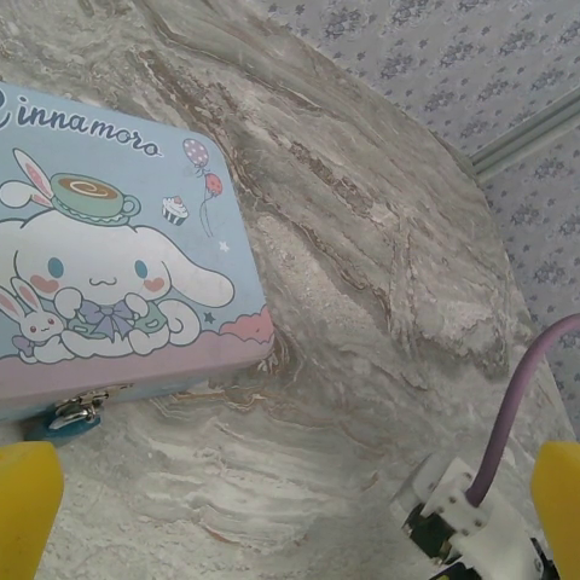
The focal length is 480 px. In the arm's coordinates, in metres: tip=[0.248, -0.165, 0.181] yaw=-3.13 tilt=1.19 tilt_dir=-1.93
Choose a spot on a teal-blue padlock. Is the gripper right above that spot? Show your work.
Teal-blue padlock: at (57, 419)
Going straight down, the gripper lands at: (27, 542)
Gap right in the image ≈ -0.012 m, after correcting for the viewing angle (in raw pixels, the point is right of the landing spot)
Gap up in the image ≈ 0.042 m
Image right, in the arm's axes = (cos(yaw), sin(yaw)) = (cos(-3.13), sin(-3.13)) = (-1.000, -0.012)
Image up, in the arm's axes = (-sin(yaw), cos(yaw)) = (0.012, -1.000)
Move = gap right × image right + gap up × image up = -0.012 × (-1.000, -0.012) + 0.042 × (0.012, -1.000) = (0.013, -0.042) m
New position = tip + move = (0.248, -0.165) + (0.013, -0.042) = (0.261, -0.207) m
Distance to move = √(0.013² + (-0.042)²) = 0.044 m
Lined up (within 0.02 m)? 0.044 ≥ 0.02, so no
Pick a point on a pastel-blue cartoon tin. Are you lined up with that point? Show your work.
Pastel-blue cartoon tin: at (53, 254)
Going straight down, the gripper lands at: (27, 542)
Gap right in the image ≈ -0.040 m, after correcting for the viewing angle (in raw pixels, the point is right of the landing spot)
Gap up in the image ≈ 0.087 m
Image right, in the arm's axes = (cos(yaw), sin(yaw)) = (cos(-3.13), sin(-3.13)) = (-1.000, -0.012)
Image up, in the arm's axes = (-sin(yaw), cos(yaw)) = (0.012, -1.000)
Move = gap right × image right + gap up × image up = -0.040 × (-1.000, -0.012) + 0.087 × (0.012, -1.000) = (0.041, -0.087) m
New position = tip + move = (0.248, -0.165) + (0.041, -0.087) = (0.289, -0.252) m
Distance to move = √(0.041² + (-0.087)²) = 0.096 m
Lined up (within 0.02 m)? 0.096 ≥ 0.02, so no
